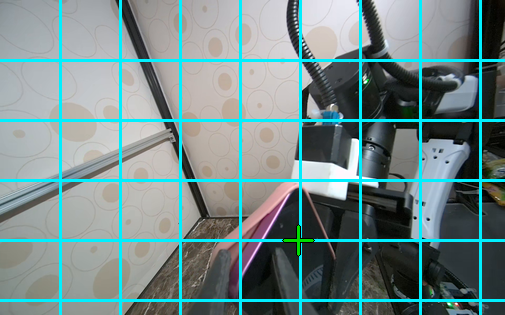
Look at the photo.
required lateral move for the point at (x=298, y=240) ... Right
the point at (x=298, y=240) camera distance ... 0.110 m
